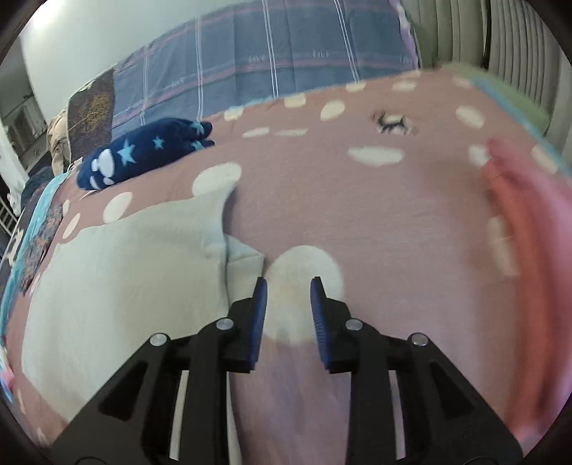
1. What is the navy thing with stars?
It is a folded piece of fabric with a star print.
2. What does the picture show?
A black two-fingered gripper is held over a spotted, brownish-pink cover with several pieces of cloth lying on and around it.
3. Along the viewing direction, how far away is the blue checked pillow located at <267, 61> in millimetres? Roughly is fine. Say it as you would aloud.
six hundred seventy-six millimetres
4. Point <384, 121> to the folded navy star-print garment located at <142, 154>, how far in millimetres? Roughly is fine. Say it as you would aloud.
four hundred eighty-seven millimetres
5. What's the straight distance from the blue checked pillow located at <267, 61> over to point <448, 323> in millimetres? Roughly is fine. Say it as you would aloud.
nine hundred twenty-six millimetres
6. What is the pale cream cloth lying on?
the spotted pink cover
